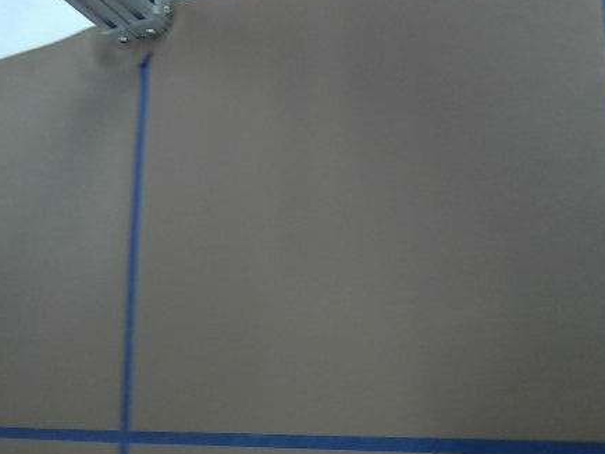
The spot at pixel (198, 422) lies at roughly 499 millimeters from the camera.
The distance of the spot at pixel (555, 176) from the spot at pixel (95, 3) is about 412 millimeters.
Measured from the camera, the spot at pixel (139, 297) is 554 millimeters away.
The spot at pixel (363, 106) lies at roughly 513 millimeters from the camera.
Measured from the camera, the closer of the spot at pixel (0, 7) and the spot at pixel (555, 176) is the spot at pixel (555, 176).
The camera is separated from the spot at pixel (372, 288) by 470 millimeters.
The spot at pixel (95, 3) has a depth from the camera of 573 millimeters.
